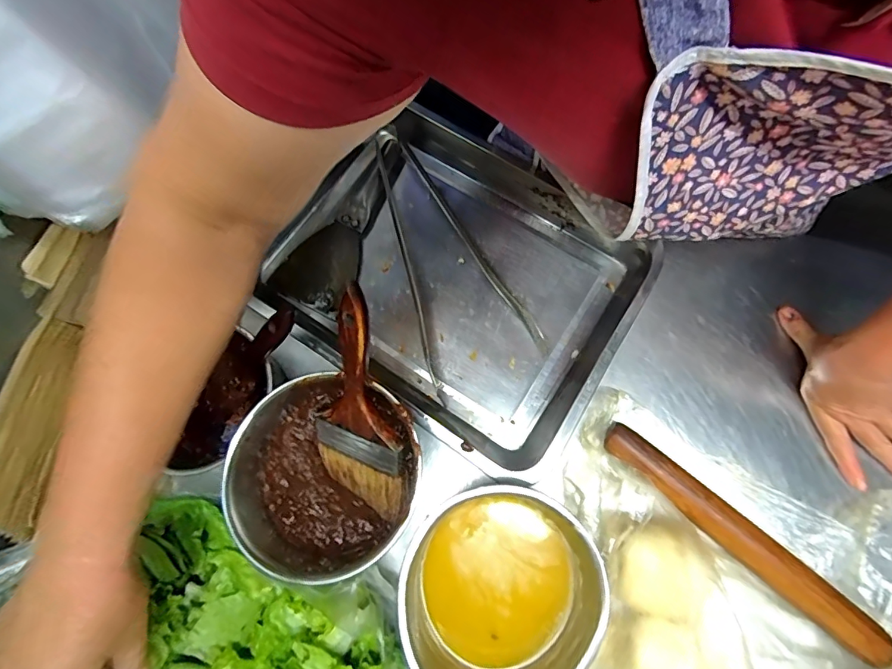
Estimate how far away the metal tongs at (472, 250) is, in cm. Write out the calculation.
Opposite edges: (388, 128), (444, 406)
Real size: about 31.7 cm
Size in the image = sqrt((444 - 388)^2 + (406 - 128)^2) = 284 px
Focal length: about 460 px
Depth = focal length * real size / size in the image = 460 * 31.7 / 284 = 51.3 cm
